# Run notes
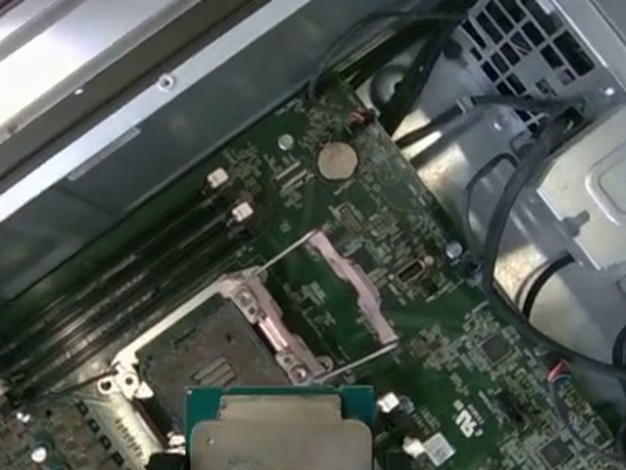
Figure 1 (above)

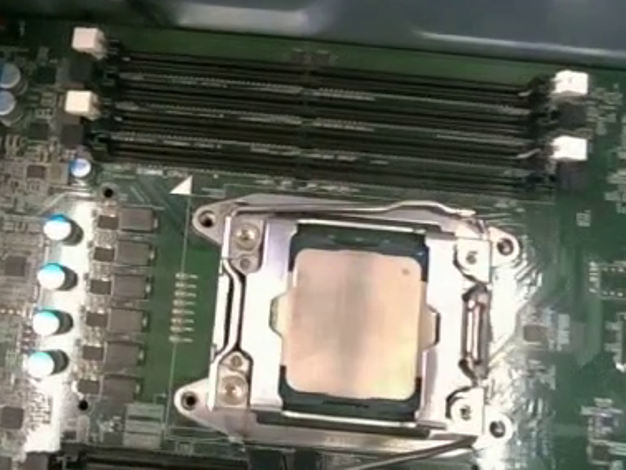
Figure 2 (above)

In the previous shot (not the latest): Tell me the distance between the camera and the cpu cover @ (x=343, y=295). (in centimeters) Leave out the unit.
33.5
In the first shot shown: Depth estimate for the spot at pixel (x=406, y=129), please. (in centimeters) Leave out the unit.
36.0
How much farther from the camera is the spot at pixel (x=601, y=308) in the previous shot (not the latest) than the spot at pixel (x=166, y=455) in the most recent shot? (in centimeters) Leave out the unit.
16.6
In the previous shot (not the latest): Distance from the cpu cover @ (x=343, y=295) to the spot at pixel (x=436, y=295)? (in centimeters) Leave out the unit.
4.7
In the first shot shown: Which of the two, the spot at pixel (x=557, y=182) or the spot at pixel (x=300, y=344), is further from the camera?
spot at pixel (x=300, y=344)
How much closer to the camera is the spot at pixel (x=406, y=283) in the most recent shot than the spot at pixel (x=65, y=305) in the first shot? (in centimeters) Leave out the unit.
11.9
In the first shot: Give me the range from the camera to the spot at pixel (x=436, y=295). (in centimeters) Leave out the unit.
33.9
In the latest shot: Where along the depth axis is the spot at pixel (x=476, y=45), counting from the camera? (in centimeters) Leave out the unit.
21.8
